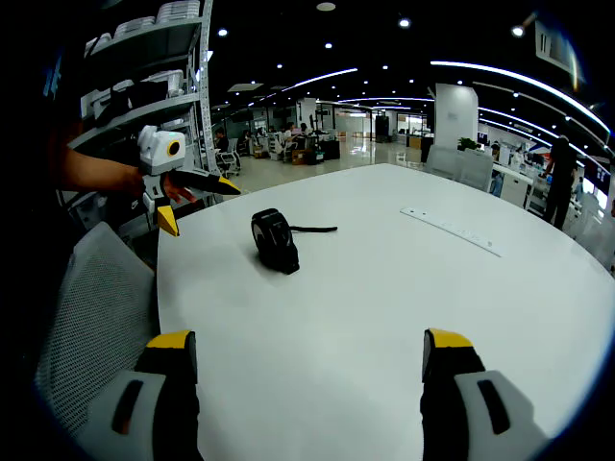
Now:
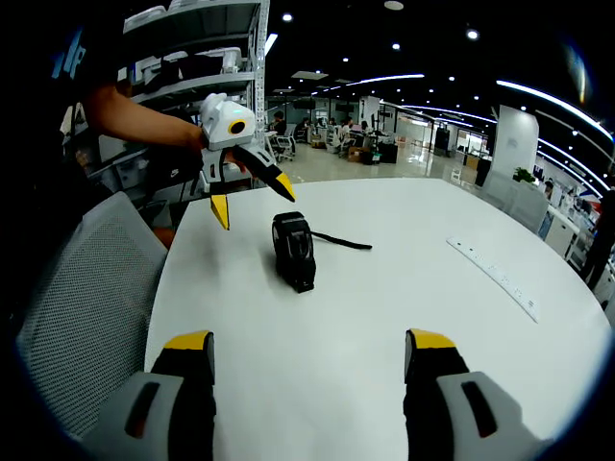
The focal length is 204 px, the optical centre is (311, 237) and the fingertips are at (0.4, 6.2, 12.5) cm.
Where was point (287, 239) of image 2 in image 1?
[270, 231]
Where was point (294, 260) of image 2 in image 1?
[279, 247]
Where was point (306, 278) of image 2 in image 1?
[292, 260]
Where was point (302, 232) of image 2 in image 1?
[281, 222]
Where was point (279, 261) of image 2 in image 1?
[262, 254]
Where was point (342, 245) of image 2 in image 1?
[311, 232]
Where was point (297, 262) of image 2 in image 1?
[282, 248]
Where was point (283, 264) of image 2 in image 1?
[268, 254]
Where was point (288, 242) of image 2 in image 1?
[271, 233]
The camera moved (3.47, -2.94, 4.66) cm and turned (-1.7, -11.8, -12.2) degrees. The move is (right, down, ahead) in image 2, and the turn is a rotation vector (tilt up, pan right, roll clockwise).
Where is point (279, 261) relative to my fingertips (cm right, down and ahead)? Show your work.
Match in image 1: (262, 254)
Lens distortion: small
Without the rotation = (262, 254) rotated by (1.7, 11.8, 12.2) degrees = (303, 242)
Disparity in x = 303 - 279 = 24 px
Pixels from centre = 303 - 311 = -8 px
Depth = (focal length * move right - pixels from centre * move ahead) / disparity = (204 * 3.47 - (-8) * 4.66) / 24 = (707.88 - (-37.28)) / 24 = 745.16 / 24 = 31.0 cm
Right of the camera = (x - centre x) * depth / focal length = (279 - 311) * 31.0 / 204 = -4.9 cm
Down from the camera = (y - centre y) * depth / focal length = (261 - 237) * 31.0 / 204 = 3.6 cm
From the fingertips = (right, down, depth) - fingertips = (-4.9, 3.6, 31.0) - (0.4, 6.2, 12.5) = (-5.3, -2.6, 18.5) cm
Would the fingertips close on that exact spot? no
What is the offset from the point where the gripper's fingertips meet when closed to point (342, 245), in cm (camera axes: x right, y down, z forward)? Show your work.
Match in image 1: (311, 232)
Lens distortion: small
Without the rotation = (311, 232) rotated by (1.7, 11.8, 12.2) degrees = (355, 230)
Disparity in y = 230 - 245 = -15 px
Pixels from centre = 230 - 237 = -7 px
Depth = (focal length * move down - pixels from centre * move ahead) / disparity = (204 * (-2.94) - (-7) * 4.66) / (-15) = (-599.76 - (-32.62)) / (-15) = -567.14 / (-15) = 37.8 cm
Right of the camera: about 5.9 cm
Down from the camera: about 1.5 cm
From the fingertips = (right, down, depth) - fingertips = (5.9, 1.5, 37.8) - (0.4, 6.2, 12.5) = (5.5, -4.7, 25.3) cm
Would the fingertips close on that exact spot? no
